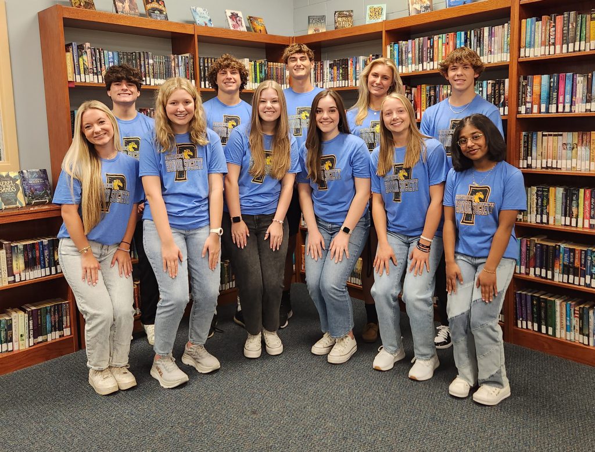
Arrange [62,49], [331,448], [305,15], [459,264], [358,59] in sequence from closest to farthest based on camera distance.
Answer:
[331,448] < [459,264] < [62,49] < [358,59] < [305,15]

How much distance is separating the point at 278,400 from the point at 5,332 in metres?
1.60

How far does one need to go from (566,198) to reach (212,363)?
218 centimetres

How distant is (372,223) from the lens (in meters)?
3.21

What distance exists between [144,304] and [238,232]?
0.79 meters

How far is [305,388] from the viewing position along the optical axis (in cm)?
271

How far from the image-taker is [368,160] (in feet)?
9.75

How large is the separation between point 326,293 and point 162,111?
128cm

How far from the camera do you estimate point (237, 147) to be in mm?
2982

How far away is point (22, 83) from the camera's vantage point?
3350 mm

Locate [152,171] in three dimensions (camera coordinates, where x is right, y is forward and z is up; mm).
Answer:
(-715, 2672, 271)

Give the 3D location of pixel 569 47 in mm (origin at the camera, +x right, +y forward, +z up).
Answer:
(1507, 3006, 988)

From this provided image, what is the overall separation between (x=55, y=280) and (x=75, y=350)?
447mm

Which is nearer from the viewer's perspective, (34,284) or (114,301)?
(114,301)

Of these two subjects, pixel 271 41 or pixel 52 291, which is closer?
pixel 52 291

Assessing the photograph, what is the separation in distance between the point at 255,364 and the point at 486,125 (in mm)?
1722

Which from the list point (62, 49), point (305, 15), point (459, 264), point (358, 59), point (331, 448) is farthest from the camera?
point (305, 15)

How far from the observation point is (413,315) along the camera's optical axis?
2.76m

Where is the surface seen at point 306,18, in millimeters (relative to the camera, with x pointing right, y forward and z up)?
(80, 4797, 1834)

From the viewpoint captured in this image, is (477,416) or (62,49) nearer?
(477,416)

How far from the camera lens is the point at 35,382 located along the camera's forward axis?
2.86 m

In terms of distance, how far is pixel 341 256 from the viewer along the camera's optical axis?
2.96m

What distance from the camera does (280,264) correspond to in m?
3.09
